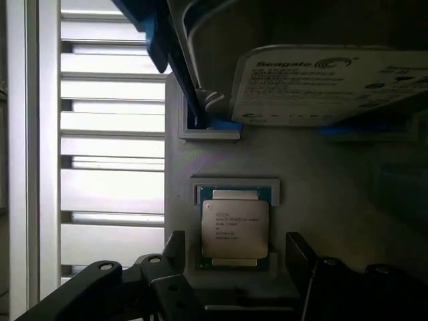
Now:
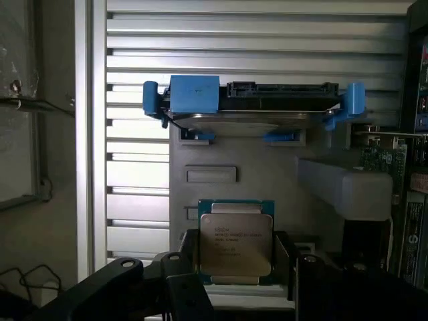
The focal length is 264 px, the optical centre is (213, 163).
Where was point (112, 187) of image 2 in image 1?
[70, 212]
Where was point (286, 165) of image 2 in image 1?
[359, 175]
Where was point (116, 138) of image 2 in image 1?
[77, 132]
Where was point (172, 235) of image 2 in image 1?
hidden
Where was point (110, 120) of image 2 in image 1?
[68, 102]
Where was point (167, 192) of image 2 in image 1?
[161, 221]
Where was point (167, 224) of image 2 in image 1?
hidden
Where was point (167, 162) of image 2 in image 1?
[161, 170]
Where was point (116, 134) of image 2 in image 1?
[77, 125]
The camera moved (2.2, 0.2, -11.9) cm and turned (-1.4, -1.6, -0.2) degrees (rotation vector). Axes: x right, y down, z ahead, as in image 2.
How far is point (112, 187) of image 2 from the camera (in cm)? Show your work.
In image 1: (70, 212)
Lens distortion: small
With the camera's turn undone = (70, 212) rotated by (1.4, 1.6, 0.2) degrees = (80, 204)
Shift in x = 80 - 112 = -32 px
Pixels from centre = 80 - 213 = -133 px
Depth = (focal length * move right - pixels from centre * move ahead) / shift = (264 * 2.2 - (-133) * (-11.9)) / (-32) = (580.8 - 1582.7) / (-32) = -1001.9 / (-32) = 31.3 cm
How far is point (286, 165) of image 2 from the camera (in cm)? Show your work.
In image 1: (359, 175)
Lens distortion: small
With the camera's turn undone = (359, 175) rotated by (1.4, 1.6, 0.2) degrees = (369, 169)
Shift in x = 369 - 286 = 83 px
Pixels from centre = 369 - 213 = 156 px
Depth = (focal length * move right - pixels from centre * move ahead) / shift = (264 * 2.2 - 156 * (-11.9)) / 83 = (580.8 - (-1856.4)) / 83 = 2437.2 / 83 = 29.4 cm
